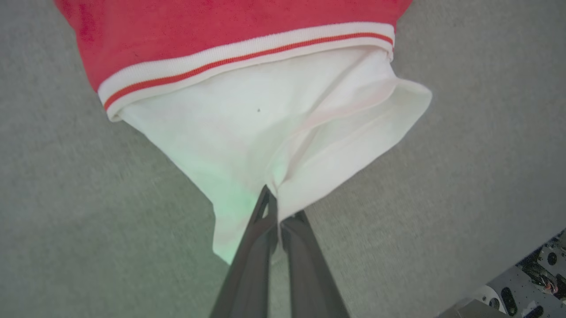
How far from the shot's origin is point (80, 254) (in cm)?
13.8

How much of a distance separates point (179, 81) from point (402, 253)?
7.42 inches

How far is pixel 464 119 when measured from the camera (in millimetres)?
159

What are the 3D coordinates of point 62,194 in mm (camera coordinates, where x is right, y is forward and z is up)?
(-151, 143, -28)

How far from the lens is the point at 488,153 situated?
159 mm

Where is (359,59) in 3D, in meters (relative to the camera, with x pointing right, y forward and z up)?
(0.052, 0.145, 0.063)

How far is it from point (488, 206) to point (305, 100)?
0.533 ft

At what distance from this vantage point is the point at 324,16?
14.1 centimetres

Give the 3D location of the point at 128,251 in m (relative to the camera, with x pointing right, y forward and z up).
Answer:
(-0.101, 0.139, -0.065)

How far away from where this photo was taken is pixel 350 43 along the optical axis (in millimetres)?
140

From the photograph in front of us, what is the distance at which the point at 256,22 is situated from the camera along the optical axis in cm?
13.5

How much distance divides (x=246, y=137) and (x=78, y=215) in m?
0.127

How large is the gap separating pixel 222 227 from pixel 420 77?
177mm

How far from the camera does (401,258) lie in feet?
0.504

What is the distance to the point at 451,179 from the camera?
15.7 cm

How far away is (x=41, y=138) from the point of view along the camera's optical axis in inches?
5.78

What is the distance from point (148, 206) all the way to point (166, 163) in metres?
0.030

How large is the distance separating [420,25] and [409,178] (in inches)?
4.67
